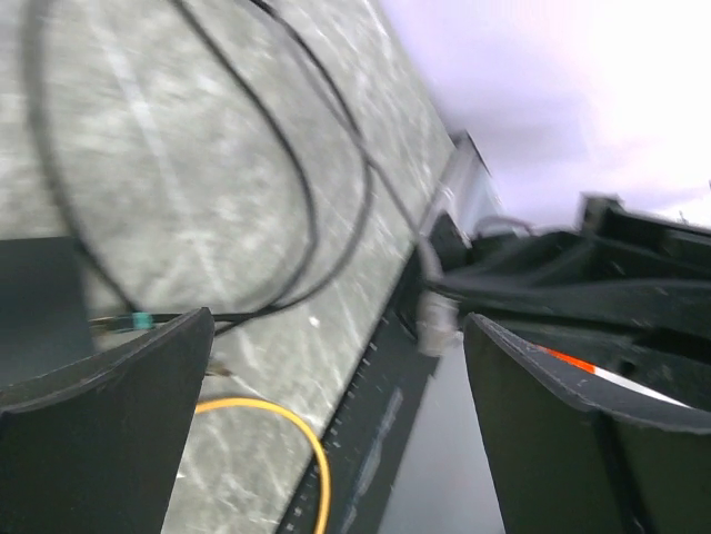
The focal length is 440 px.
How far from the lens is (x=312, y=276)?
1.427 feet

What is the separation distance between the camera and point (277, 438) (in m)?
0.379

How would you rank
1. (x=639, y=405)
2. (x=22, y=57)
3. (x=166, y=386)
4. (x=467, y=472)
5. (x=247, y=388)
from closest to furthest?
(x=639, y=405)
(x=166, y=386)
(x=22, y=57)
(x=247, y=388)
(x=467, y=472)

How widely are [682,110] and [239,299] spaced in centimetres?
64.7

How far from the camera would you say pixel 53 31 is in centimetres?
28.6

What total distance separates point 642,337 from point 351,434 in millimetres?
331

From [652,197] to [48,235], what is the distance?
0.812m

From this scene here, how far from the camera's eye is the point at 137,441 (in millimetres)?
100

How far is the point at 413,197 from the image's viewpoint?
0.595 metres

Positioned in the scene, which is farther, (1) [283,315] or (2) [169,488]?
(1) [283,315]

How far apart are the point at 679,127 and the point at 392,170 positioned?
1.389ft

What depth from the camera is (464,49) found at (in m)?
0.646

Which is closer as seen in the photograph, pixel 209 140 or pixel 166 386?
pixel 166 386

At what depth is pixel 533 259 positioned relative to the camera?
207 millimetres

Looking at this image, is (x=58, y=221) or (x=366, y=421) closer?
(x=58, y=221)

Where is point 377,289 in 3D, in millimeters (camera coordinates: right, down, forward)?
(27, 23, 508)

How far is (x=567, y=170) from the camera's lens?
72.7 centimetres

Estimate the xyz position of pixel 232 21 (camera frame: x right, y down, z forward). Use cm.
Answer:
(-11.2, -22.9, 39.8)

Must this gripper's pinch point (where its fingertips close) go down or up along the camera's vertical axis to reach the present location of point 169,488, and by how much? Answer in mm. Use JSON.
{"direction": "down", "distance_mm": 42}

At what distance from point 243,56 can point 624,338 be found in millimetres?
387

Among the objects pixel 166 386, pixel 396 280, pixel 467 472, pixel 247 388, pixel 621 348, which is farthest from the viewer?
pixel 467 472

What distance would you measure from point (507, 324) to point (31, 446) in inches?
6.39

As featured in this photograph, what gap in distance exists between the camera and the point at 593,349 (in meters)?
0.174

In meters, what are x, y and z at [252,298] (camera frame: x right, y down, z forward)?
(-0.088, 0.025, 0.377)

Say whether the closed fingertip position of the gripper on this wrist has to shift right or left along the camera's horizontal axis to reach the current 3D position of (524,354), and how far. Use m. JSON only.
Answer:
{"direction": "right", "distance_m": 0.047}

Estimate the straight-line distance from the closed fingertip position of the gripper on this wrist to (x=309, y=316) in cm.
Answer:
27.9

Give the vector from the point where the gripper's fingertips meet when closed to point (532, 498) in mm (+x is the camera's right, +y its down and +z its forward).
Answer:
(43, 30, -59)
